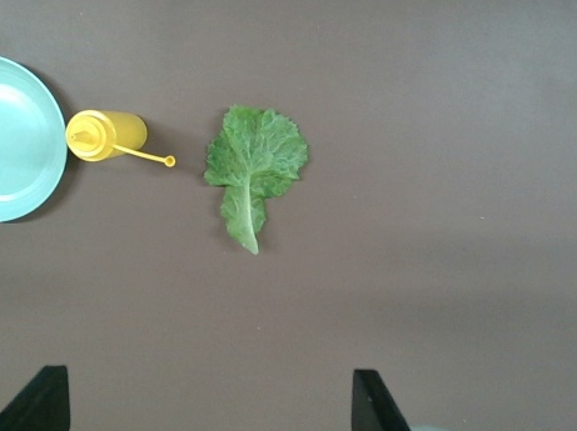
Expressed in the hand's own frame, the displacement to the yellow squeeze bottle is 121 mm to the left, 91 mm up and 287 mm forward.
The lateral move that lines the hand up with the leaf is 29 mm to the right.
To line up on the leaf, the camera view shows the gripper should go up.
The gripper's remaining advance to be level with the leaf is 420 mm.
